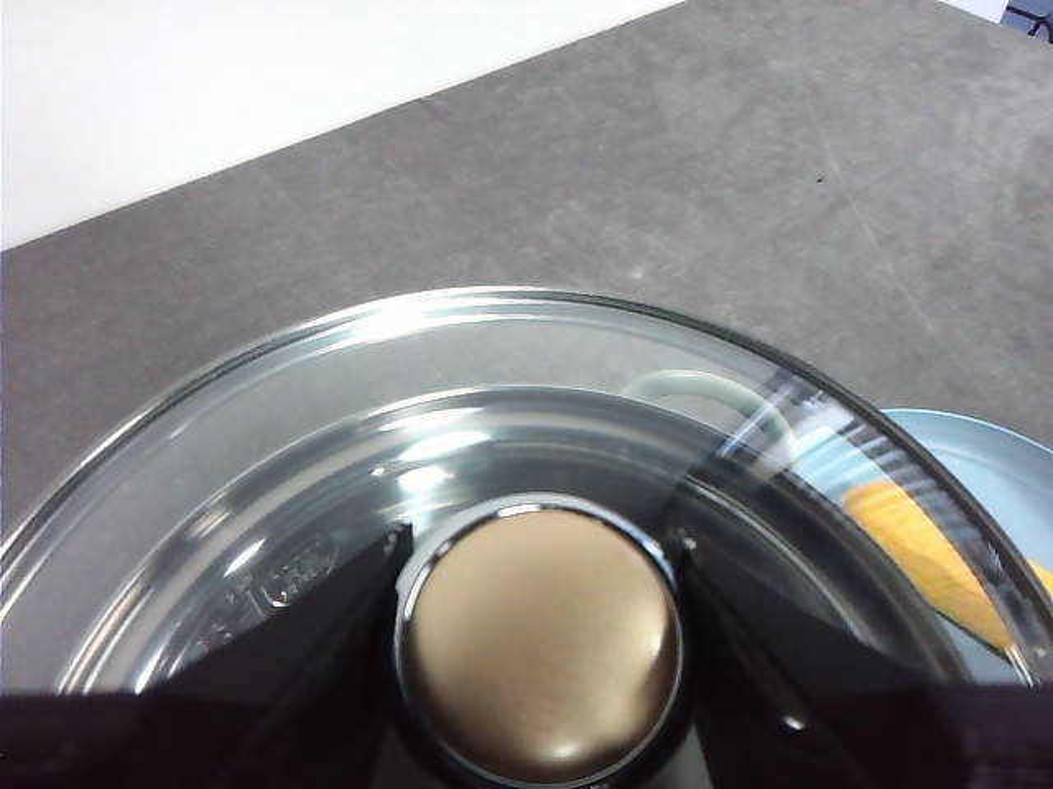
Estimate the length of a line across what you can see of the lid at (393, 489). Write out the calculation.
Physical size ≈ 18.8 cm
Edges: (52, 493), (956, 483)
Size in pixels = √((956 - 52)² + (493 - 483)²) = 904 px
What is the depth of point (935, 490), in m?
0.158
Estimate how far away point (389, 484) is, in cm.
16.9
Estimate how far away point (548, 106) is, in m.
0.642
